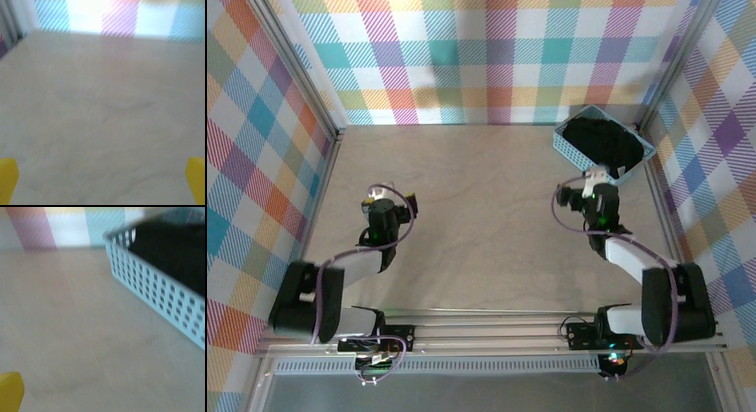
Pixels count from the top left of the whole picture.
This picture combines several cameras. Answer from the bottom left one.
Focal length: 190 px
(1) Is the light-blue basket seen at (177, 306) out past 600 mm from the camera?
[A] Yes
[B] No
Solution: B
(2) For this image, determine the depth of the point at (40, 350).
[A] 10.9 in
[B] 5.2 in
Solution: A
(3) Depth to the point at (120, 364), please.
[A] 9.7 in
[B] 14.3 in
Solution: A
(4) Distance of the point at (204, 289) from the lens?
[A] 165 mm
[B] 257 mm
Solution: B
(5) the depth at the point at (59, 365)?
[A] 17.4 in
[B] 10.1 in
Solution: B
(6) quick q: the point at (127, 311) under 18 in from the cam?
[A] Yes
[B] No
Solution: A
